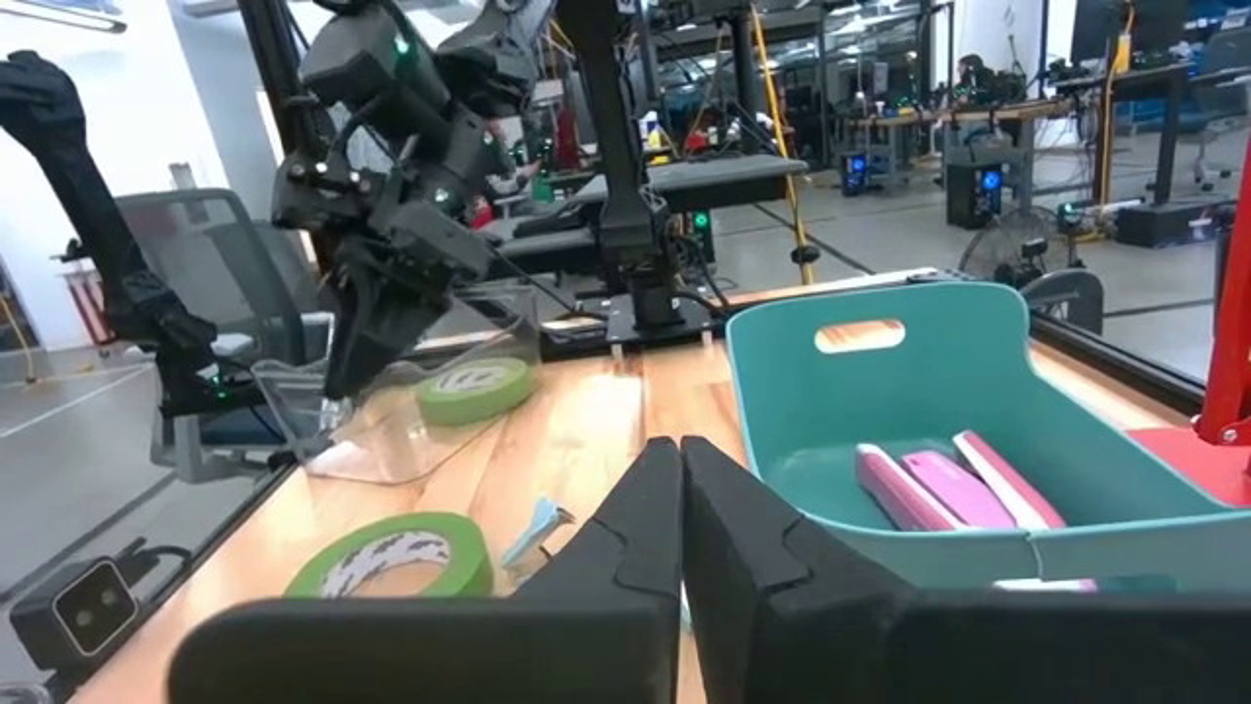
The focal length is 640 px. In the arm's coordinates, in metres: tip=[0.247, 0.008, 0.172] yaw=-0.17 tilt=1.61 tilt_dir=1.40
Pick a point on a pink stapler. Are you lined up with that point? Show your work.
Pink stapler: at (909, 505)
Spot straight below the gripper: below the image
Gap right in the image ~ 0.127 m
Gap up in the image ~ 0.208 m
Image right, in the arm's axes = (cos(yaw), sin(yaw)) = (cos(-0.17), sin(-0.17)) = (0.986, -0.169)
Image up, in the arm's axes = (-sin(yaw), cos(yaw)) = (0.169, 0.986)
Move = gap right * image right + gap up * image up = 0.127 * (0.986, -0.169) + 0.208 * (0.169, 0.986) = (0.160, 0.184) m
Goal = tip + move = (0.247, 0.008) + (0.160, 0.184) = (0.407, 0.192) m
Distance to move = sqrt(0.160**2 + 0.184**2) = 0.244 m
Lined up (within 0.02 m)? 0.244 >= 0.02, so no
